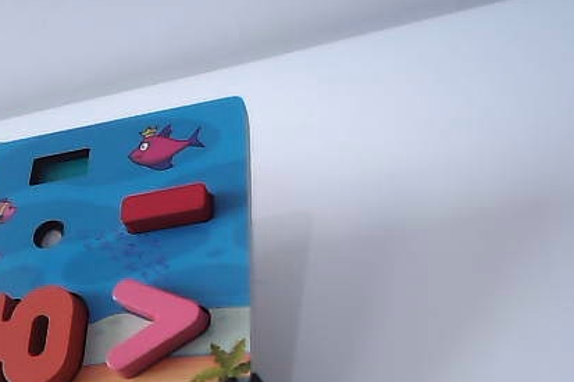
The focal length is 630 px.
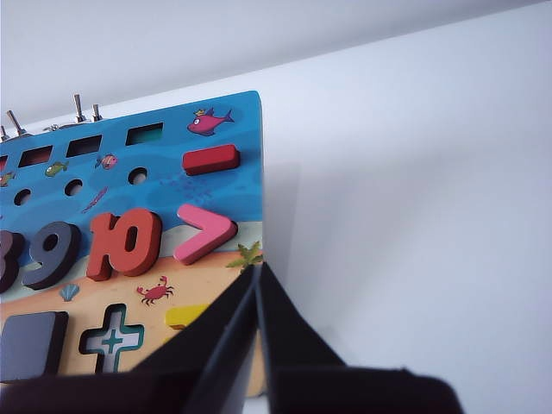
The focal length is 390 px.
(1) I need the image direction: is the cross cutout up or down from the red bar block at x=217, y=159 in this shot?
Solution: down
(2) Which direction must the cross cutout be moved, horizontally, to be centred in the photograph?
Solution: right
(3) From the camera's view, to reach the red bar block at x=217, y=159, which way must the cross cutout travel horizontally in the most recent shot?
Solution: right
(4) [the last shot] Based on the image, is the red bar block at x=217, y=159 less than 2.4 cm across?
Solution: Yes
